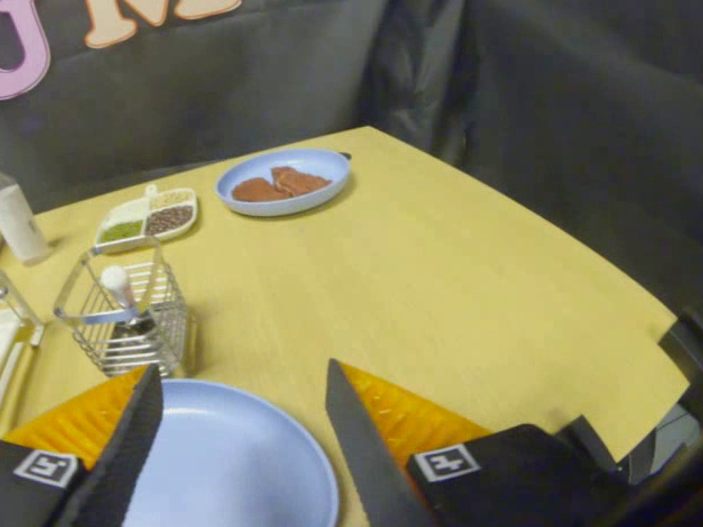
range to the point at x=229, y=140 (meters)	0.803
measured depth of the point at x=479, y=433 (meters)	0.099
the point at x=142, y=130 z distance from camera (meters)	0.724
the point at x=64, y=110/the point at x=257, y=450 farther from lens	point at x=64, y=110
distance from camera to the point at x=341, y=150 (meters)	0.670
